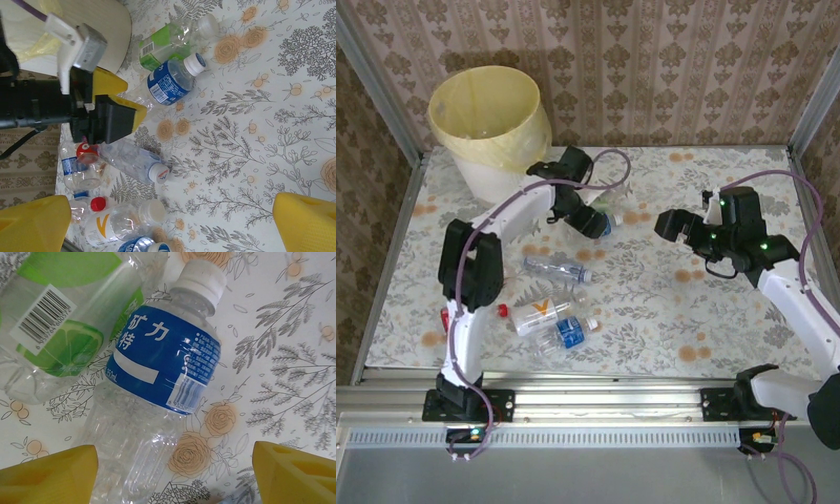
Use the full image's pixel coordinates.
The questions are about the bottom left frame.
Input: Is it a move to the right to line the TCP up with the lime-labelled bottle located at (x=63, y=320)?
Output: no
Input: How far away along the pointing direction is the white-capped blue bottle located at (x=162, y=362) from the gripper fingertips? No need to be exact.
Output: The white-capped blue bottle located at (x=162, y=362): 1 in.
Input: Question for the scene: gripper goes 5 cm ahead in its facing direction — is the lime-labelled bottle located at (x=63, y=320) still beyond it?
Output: no
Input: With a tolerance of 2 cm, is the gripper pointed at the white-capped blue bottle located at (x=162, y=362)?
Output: no
